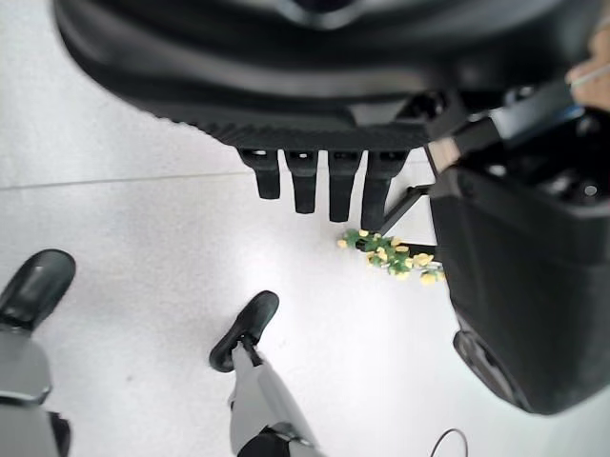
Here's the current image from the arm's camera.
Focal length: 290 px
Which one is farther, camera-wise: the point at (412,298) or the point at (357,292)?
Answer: the point at (412,298)
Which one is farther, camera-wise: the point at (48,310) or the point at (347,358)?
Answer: the point at (347,358)
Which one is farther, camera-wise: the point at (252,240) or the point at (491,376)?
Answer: the point at (252,240)
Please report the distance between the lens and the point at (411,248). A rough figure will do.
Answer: 62 cm
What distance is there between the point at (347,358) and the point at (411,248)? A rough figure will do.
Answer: 36 cm
